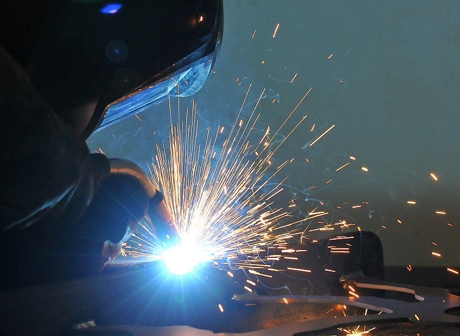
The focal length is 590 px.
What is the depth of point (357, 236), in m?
1.211
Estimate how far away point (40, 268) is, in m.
0.667
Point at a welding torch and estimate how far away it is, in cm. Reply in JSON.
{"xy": [154, 203], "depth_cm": 81.8}
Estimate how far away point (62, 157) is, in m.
0.598
